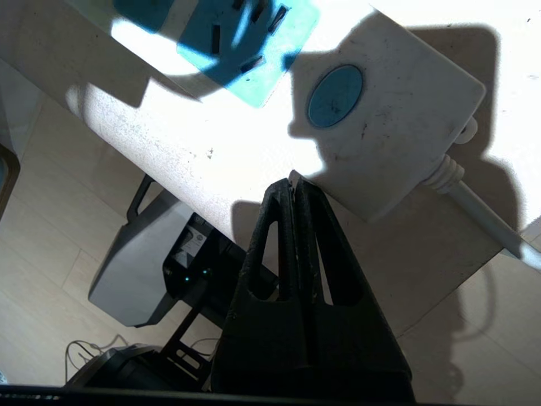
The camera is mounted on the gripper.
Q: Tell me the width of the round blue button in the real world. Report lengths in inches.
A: 0.5 inches.
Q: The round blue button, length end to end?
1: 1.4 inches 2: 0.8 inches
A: 2: 0.8 inches
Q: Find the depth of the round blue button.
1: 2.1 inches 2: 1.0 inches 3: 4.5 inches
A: 3: 4.5 inches
